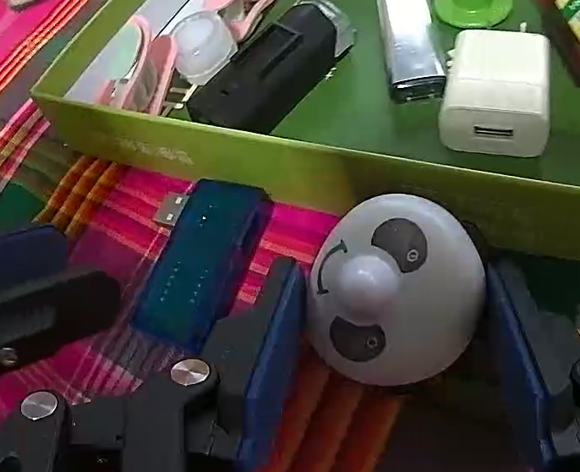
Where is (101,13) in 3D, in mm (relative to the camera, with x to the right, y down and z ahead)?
(-88, -94, 207)

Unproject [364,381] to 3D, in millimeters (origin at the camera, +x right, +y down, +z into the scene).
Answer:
(17, 35, 121)

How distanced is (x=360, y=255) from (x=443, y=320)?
2.3cm

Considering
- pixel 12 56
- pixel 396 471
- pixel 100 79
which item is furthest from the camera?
pixel 12 56

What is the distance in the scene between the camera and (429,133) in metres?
0.167

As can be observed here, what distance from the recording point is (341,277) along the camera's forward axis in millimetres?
113

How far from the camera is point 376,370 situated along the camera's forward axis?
0.116 meters

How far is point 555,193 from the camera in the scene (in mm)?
108

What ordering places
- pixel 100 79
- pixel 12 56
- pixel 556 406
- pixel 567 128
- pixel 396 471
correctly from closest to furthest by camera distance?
pixel 556 406 < pixel 396 471 < pixel 567 128 < pixel 100 79 < pixel 12 56

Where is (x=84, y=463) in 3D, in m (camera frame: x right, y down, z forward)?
(-0.036, 0.039, 0.077)

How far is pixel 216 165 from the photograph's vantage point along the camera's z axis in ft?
0.536

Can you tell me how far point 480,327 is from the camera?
0.131 m

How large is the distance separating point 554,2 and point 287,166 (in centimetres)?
11.2

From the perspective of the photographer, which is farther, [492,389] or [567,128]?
[567,128]

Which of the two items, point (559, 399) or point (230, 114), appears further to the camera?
point (230, 114)

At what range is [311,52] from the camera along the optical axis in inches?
7.13

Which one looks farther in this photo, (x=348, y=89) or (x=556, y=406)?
(x=348, y=89)

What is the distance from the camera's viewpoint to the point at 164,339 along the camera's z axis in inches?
5.74

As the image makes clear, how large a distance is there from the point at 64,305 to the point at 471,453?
0.353 feet

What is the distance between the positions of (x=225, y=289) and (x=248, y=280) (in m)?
0.011

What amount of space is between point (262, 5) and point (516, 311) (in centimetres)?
18.2

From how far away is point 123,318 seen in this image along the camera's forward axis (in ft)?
0.545

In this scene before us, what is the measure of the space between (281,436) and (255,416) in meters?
0.056
